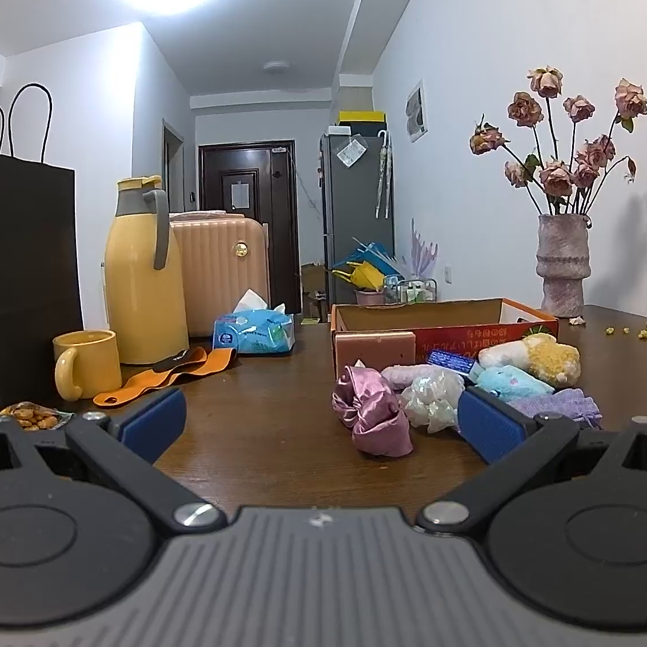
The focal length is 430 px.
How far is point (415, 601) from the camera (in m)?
0.040
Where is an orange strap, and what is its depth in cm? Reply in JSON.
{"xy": [171, 373], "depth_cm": 59.9}
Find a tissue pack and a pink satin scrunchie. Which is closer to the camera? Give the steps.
Tissue pack: at (254, 333), depth ≈ 71.9 cm
Pink satin scrunchie: at (371, 410), depth ≈ 35.8 cm
Compare the depths: 35.8 < 71.9
Closer to the camera: pink satin scrunchie
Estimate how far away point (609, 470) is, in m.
0.063
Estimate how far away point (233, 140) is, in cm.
503.3
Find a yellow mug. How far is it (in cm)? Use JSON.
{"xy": [88, 364], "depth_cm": 49.9}
